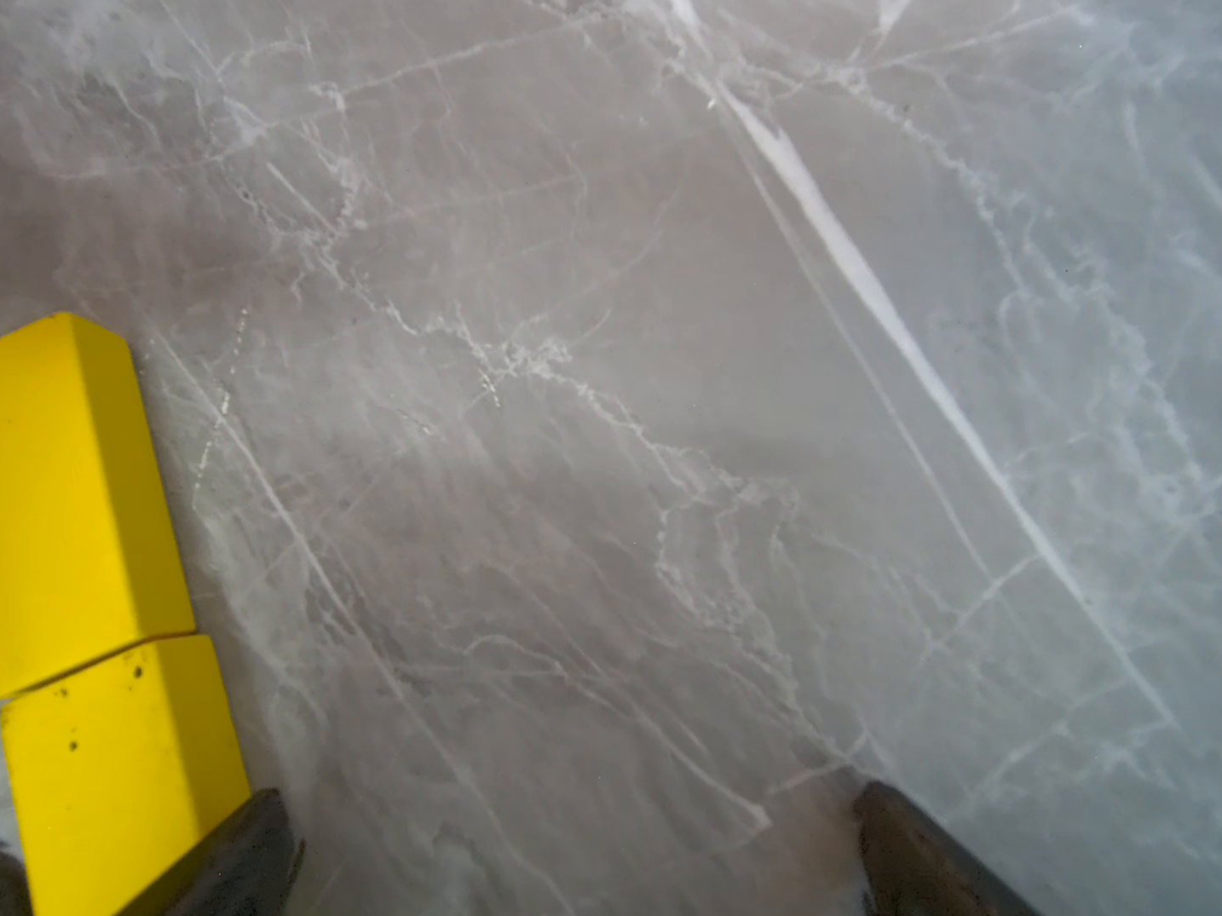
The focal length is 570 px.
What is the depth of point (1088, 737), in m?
0.099
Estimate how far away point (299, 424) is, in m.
0.119
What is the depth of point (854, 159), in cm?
11.8
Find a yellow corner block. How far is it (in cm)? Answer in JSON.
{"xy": [60, 525], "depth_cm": 10.4}
